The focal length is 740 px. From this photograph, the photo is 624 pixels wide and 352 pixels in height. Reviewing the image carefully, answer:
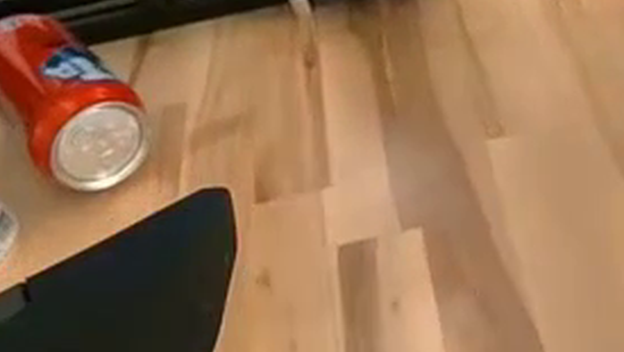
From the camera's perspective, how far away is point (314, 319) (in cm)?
36.7

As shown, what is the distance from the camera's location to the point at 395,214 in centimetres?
39.3

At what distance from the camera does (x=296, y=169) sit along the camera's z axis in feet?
1.426

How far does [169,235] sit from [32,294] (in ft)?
0.058

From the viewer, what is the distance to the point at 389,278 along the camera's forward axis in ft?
1.213

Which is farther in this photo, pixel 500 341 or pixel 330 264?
pixel 330 264

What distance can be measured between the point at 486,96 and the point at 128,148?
211mm

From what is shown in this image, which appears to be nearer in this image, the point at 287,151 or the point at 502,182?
the point at 502,182

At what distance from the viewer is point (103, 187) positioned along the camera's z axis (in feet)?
1.506

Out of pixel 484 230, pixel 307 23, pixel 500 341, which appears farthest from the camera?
pixel 307 23

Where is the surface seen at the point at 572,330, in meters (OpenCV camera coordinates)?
(0.117, 0.070, 0.324)

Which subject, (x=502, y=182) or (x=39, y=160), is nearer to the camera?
(x=502, y=182)

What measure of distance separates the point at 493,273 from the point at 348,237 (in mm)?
80

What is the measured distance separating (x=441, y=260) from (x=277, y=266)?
8.4 centimetres

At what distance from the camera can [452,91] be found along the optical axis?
440 millimetres

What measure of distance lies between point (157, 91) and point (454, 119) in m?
0.205

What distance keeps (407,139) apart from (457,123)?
3.1 centimetres

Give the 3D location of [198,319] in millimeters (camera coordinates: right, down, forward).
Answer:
(-14, 18, 100)

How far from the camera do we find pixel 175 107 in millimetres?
497

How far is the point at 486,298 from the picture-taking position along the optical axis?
1.136 ft

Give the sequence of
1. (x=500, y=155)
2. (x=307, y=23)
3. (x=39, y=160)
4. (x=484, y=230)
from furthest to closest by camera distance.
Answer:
(x=307, y=23) → (x=39, y=160) → (x=500, y=155) → (x=484, y=230)

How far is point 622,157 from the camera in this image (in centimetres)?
37.4

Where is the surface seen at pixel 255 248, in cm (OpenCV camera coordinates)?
(-2.7, 3.7, 40.5)
